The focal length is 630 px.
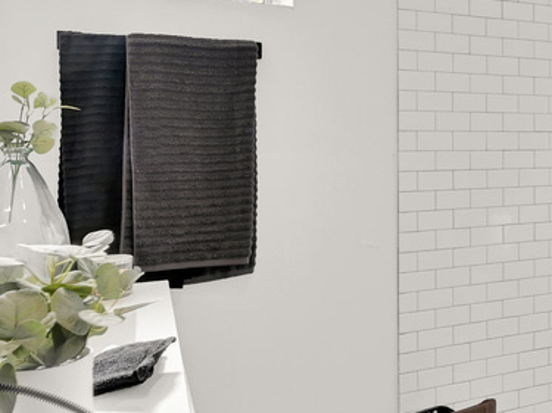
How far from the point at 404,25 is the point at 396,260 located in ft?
3.24

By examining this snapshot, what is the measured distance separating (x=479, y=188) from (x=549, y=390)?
3.38ft

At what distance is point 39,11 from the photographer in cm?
227

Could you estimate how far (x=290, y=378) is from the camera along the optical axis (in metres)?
2.55

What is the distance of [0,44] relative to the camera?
2.26 m

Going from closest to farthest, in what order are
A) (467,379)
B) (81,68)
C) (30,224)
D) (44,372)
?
(44,372) → (30,224) → (81,68) → (467,379)

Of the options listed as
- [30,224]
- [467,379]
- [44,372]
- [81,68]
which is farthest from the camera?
[467,379]

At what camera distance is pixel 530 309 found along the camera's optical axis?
2779 millimetres

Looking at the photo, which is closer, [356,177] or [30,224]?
[30,224]

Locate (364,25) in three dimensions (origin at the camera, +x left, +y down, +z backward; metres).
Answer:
(-0.37, -0.74, -2.49)

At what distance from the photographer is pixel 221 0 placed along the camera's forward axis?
7.74 ft

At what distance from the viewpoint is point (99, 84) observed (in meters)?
2.32

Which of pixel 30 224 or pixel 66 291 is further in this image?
pixel 30 224

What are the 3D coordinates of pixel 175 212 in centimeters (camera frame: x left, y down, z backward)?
(31, 1, -235)

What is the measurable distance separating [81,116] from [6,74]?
25 cm

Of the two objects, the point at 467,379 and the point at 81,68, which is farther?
the point at 467,379

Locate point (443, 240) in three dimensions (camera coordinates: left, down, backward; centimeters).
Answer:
(-74, 15, -265)

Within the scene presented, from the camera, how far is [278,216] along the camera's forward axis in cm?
250

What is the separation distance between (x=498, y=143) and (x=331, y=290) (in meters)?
0.98

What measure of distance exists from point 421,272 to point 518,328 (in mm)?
579

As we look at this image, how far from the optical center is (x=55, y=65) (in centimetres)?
230

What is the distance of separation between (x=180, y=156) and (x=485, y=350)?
1.55 metres

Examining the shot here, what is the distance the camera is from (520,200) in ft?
8.96
